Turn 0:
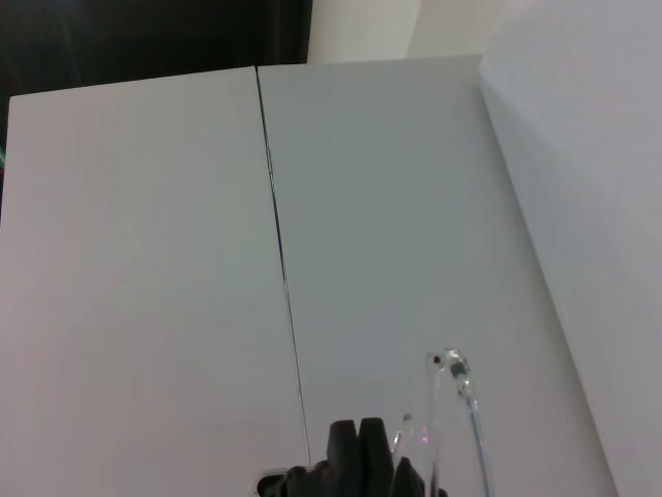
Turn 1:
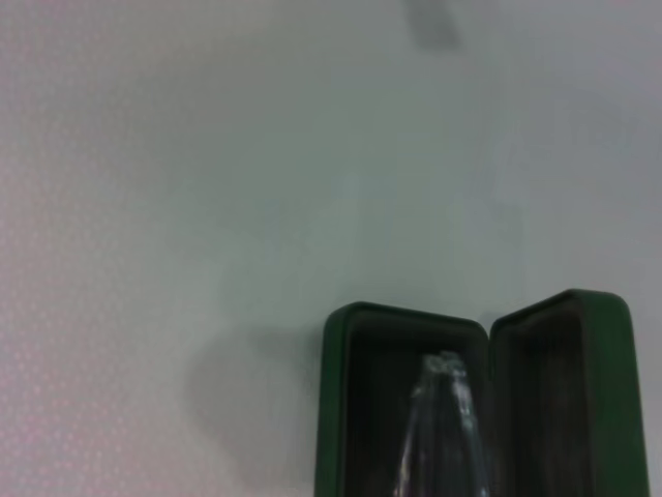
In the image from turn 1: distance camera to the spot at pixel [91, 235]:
8.0 inches
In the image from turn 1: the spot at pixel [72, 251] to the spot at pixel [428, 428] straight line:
5.3 inches
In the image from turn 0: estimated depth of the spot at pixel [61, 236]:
33.2 inches
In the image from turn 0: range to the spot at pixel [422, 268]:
33.9 inches
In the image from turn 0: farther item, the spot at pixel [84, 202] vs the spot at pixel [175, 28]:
the spot at pixel [175, 28]
